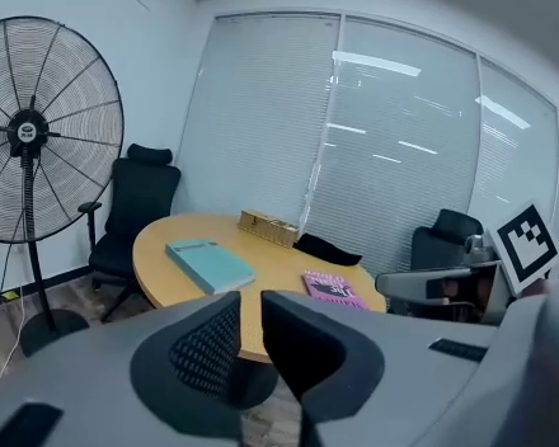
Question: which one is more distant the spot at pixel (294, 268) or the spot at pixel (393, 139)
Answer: The spot at pixel (393, 139).

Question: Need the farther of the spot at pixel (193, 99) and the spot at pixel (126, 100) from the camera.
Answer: Probably the spot at pixel (193, 99).

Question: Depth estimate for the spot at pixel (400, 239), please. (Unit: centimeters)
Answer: Roughly 114.4 centimeters.

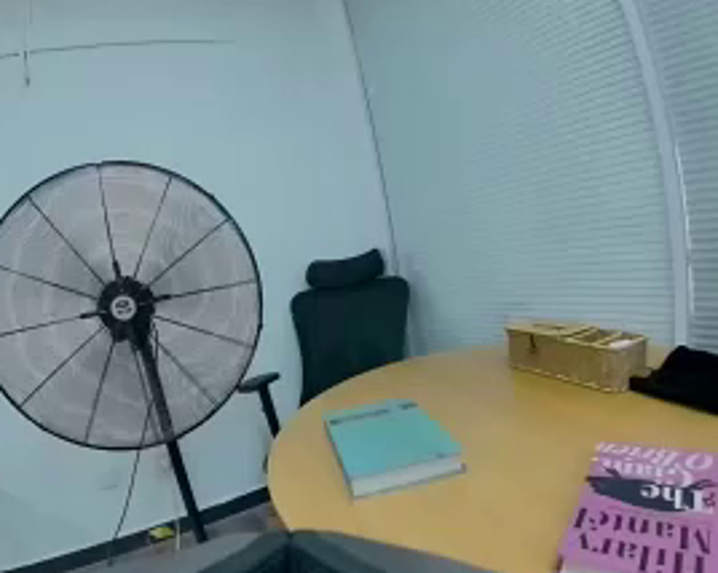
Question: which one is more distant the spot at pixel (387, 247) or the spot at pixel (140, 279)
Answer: The spot at pixel (387, 247).

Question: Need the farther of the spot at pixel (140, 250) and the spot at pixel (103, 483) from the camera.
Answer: Probably the spot at pixel (103, 483).

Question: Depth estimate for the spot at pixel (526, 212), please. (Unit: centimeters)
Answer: Roughly 118.6 centimeters.

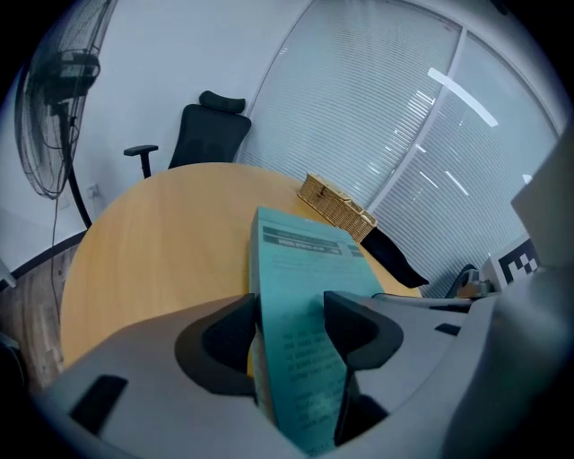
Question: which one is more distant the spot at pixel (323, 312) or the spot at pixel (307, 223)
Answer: The spot at pixel (307, 223).

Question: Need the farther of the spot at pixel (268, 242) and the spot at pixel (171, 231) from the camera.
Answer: Probably the spot at pixel (171, 231).

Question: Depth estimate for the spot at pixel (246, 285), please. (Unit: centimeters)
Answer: Roughly 17.4 centimeters.

